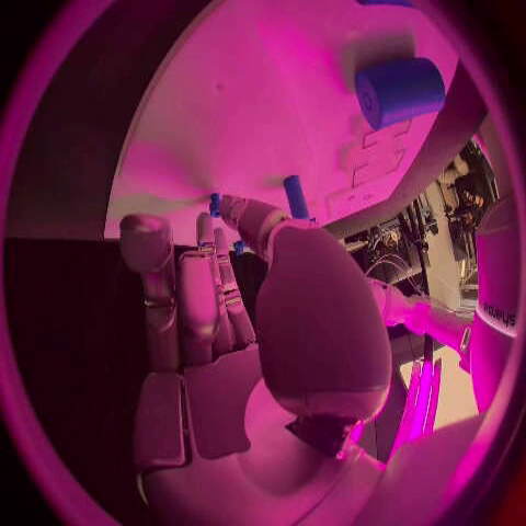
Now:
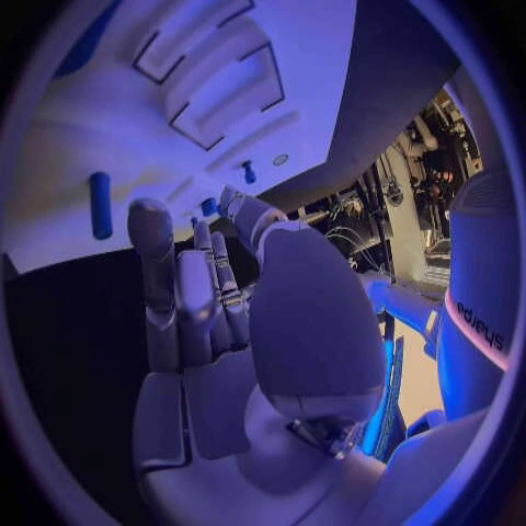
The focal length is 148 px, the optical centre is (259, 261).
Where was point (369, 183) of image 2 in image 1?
[412, 215]
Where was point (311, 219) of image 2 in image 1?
[349, 249]
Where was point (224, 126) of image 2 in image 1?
[364, 176]
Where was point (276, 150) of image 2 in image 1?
[367, 191]
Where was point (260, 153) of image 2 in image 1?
[358, 192]
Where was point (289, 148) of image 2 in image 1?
[373, 190]
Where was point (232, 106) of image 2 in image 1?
[374, 168]
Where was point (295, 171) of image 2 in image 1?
[366, 205]
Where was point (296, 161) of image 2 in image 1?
[371, 198]
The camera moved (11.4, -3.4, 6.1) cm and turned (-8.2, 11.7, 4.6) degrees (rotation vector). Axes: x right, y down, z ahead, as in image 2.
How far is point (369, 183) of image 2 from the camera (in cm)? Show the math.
Same point in image 1: (412, 215)
Lens distortion: too large to triangulate
Depth by eye ≈ 46.4 cm
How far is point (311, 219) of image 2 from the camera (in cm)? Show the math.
Same point in image 1: (349, 249)
Lens distortion: too large to triangulate
Depth by eye ≈ 156.6 cm
